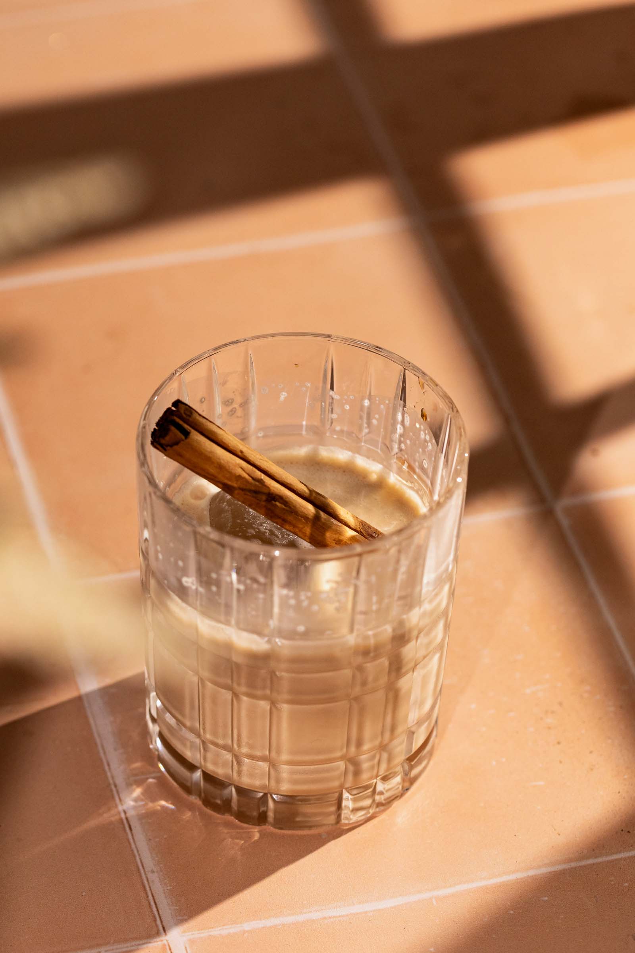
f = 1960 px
What's the grasp width for the cinnamon stick at (255, 479)? I need it in centimeters. 1.3 cm
Longest side of the glass rim — how long? I need it in centimeters. 7.9 cm
Width across the drinking glass, please. I need it in centimeters. 8.1 cm
